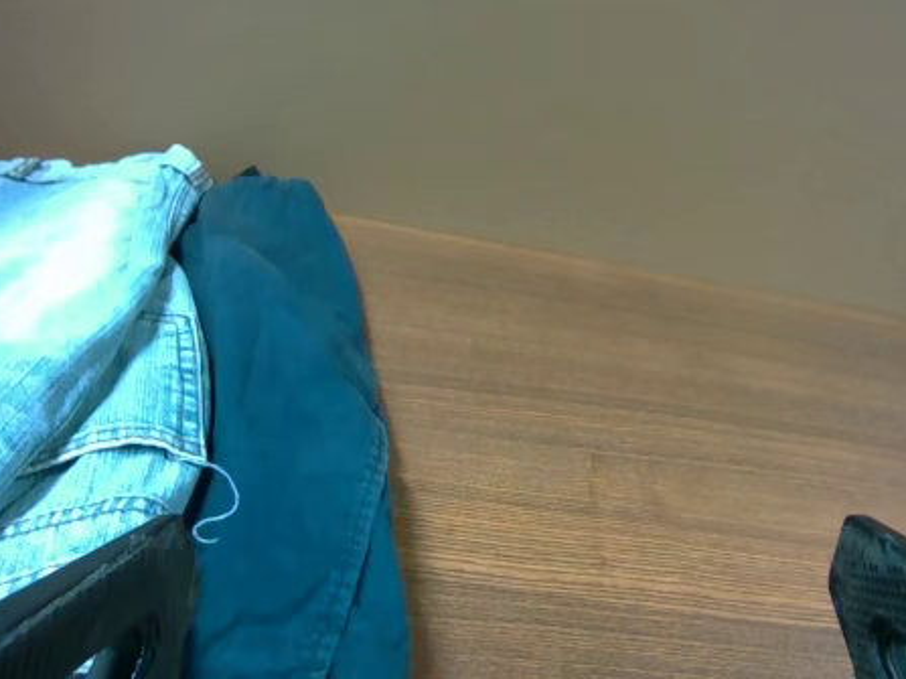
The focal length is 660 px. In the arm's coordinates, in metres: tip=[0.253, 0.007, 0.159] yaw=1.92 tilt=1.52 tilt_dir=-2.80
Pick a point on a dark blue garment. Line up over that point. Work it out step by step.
Dark blue garment: at (300, 617)
Spot straight below the gripper: below the image
Offset right in the image: about -0.046 m
Offset up in the image: about 0.073 m
Image right, in the arm's axes = (cos(yaw), sin(yaw)) = (cos(1.92), sin(1.92)) = (-0.342, 0.940)
Image up, in the arm's axes = (-sin(yaw), cos(yaw)) = (-0.940, -0.342)
Move = offset right * image right + offset up * image up = -0.046 * (-0.342, 0.940) + 0.073 * (-0.940, -0.342) = (-0.053, -0.068) m
New position = tip + move = (0.253, 0.007) + (-0.053, -0.068) = (0.200, -0.061) m
Length of the move = sqrt((-0.053)^2 + (-0.068)^2) = 0.086 m
Lined up already (within 0.02 m)? 0.086 >= 0.02, so no
